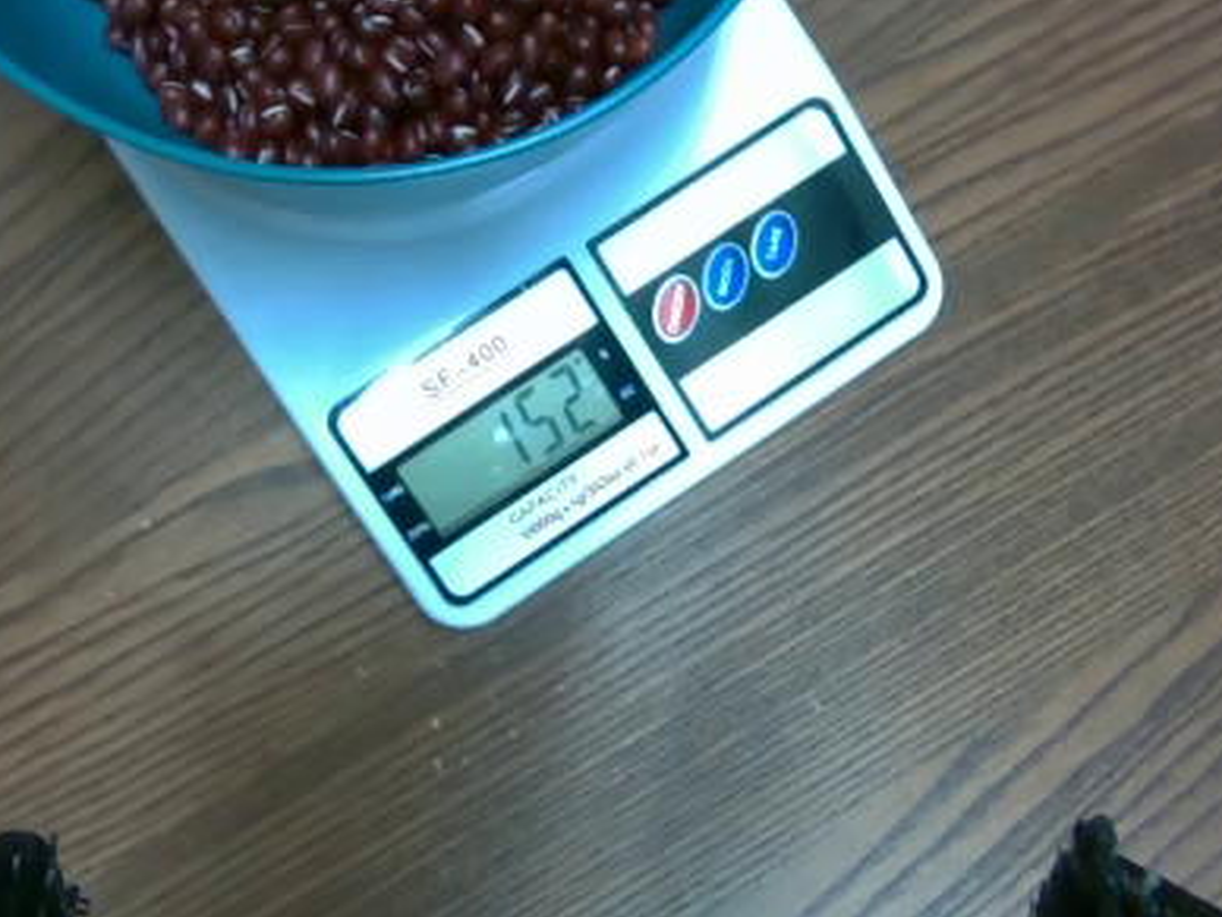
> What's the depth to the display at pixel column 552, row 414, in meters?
0.247
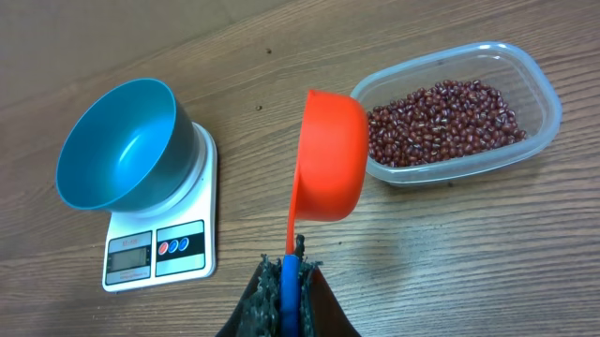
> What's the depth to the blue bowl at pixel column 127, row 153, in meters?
0.416
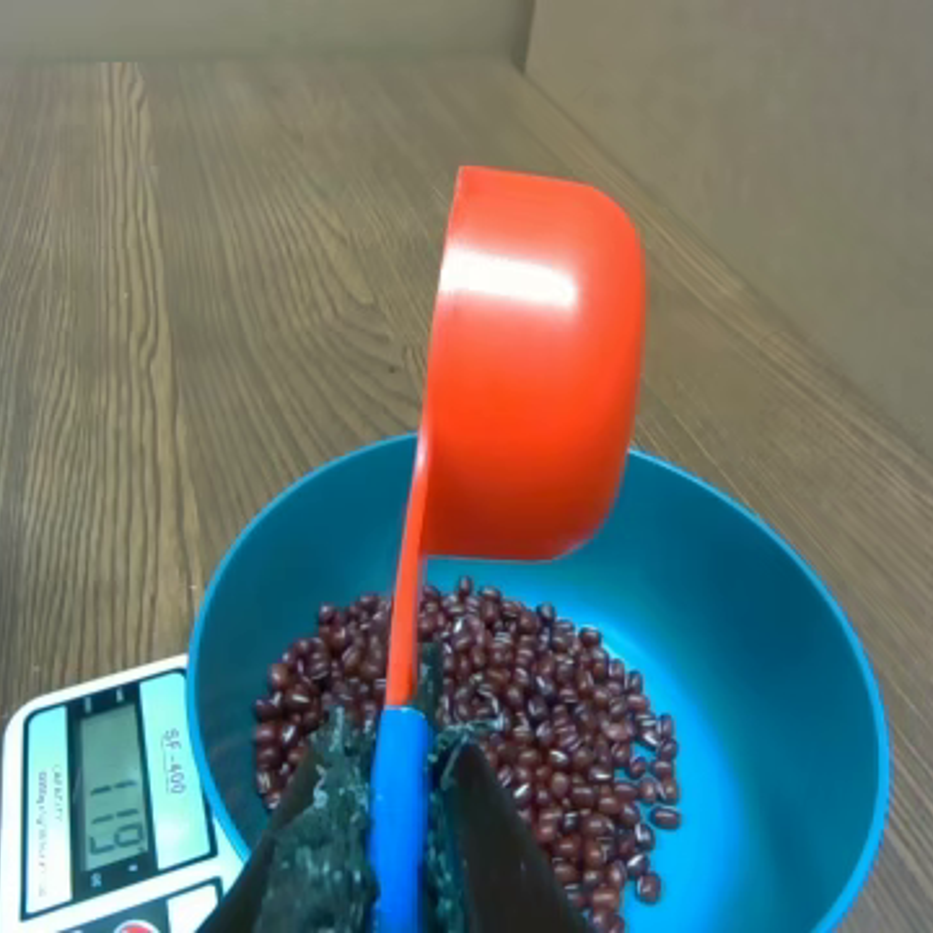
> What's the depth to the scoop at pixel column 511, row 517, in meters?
0.121
